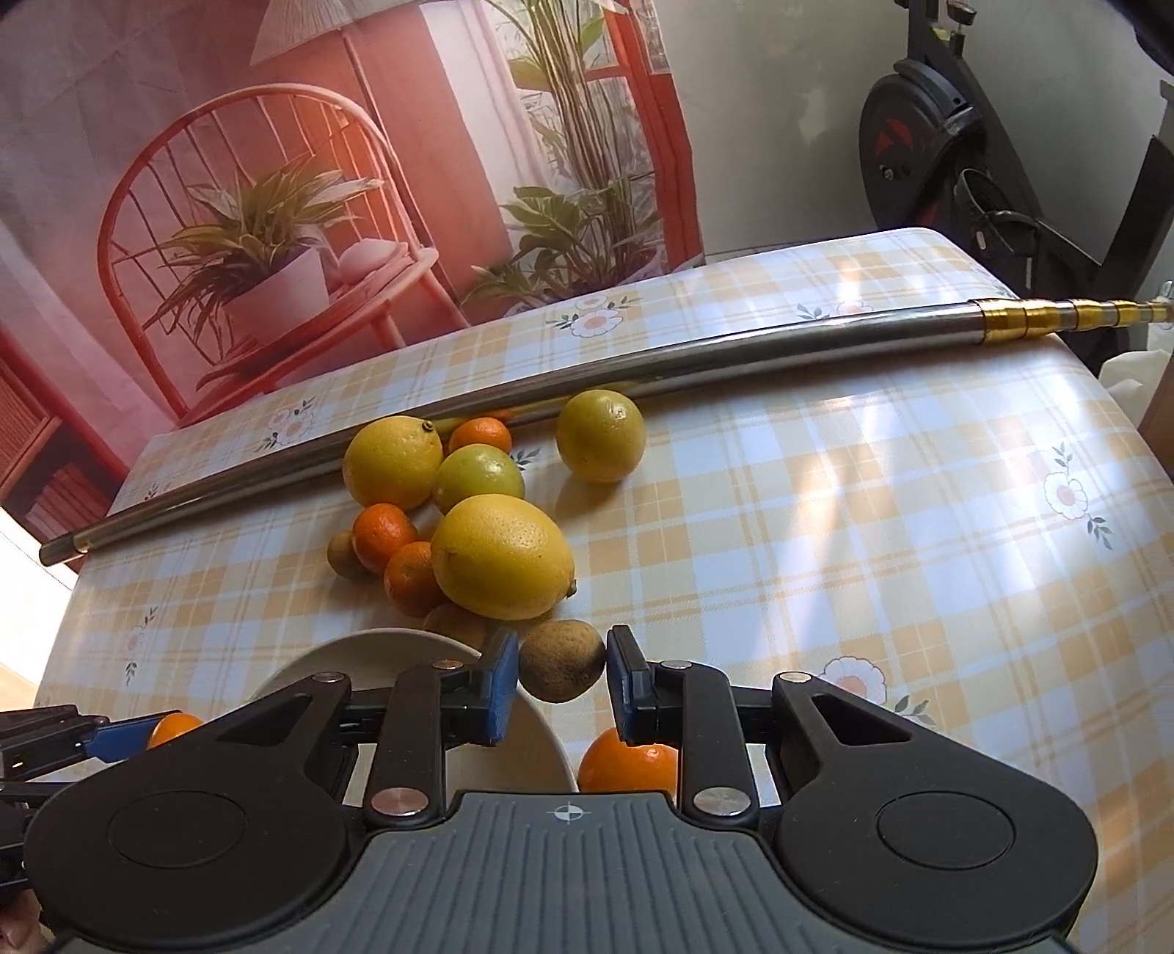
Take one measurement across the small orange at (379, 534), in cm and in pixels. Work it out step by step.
True size ≈ 3.3 cm
Edge pixels: (357, 556), (403, 512)
Apparent size = √((403 - 357)² + (556 - 512)²) = 64 px
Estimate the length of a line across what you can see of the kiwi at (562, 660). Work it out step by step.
True size ≈ 2.1 cm
Edge pixels: (562, 620), (562, 701)
Apparent size = 701 - 620 = 81 px
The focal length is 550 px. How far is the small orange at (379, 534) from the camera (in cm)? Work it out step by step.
Depth = focal length × true size / apparent size = 550 × 3.3 / 64 = 28.4 cm
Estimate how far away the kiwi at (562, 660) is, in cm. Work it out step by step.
Depth = focal length × true size / apparent size = 550 × 2.1 / 81 = 14.3 cm
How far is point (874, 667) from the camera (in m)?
0.189
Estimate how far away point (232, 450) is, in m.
0.445
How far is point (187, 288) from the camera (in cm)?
51.3
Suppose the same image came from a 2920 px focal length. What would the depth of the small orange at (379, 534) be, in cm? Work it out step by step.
Depth = focal length × true size / apparent size = 2920 × 3.3 / 64 = 150.6 cm
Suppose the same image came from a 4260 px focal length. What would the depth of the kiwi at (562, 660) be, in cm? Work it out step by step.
Depth = focal length × true size / apparent size = 4260 × 2.1 / 81 = 110.4 cm
